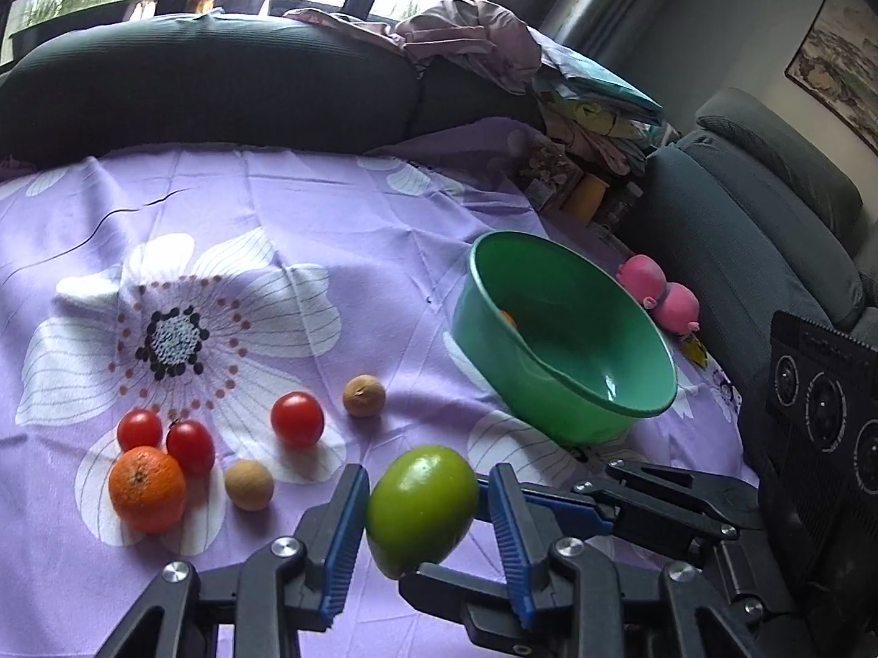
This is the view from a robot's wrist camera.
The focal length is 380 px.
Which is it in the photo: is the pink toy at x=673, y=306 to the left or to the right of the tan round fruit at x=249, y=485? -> right
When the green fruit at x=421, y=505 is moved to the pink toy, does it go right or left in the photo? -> right
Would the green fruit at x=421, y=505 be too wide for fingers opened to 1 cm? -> yes
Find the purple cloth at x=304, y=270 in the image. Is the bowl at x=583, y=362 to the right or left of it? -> right
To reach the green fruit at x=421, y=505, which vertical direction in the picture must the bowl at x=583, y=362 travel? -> down
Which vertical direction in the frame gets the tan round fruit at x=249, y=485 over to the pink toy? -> up
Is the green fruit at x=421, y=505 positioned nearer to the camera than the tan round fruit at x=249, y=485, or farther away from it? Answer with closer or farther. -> closer
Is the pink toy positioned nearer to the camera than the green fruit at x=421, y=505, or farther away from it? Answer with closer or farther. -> farther
